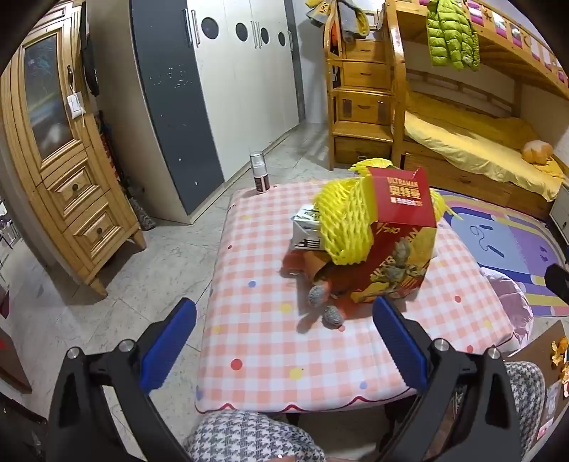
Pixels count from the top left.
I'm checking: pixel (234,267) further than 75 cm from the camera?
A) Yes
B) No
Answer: B)
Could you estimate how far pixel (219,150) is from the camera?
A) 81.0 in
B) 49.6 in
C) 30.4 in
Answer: B)
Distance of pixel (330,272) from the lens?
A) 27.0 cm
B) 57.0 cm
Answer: A)
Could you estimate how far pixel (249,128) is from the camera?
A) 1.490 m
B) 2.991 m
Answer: A)
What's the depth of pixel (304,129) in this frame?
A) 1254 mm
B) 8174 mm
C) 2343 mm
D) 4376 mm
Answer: C)
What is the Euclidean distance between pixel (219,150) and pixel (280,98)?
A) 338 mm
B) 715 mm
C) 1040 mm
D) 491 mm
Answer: C)
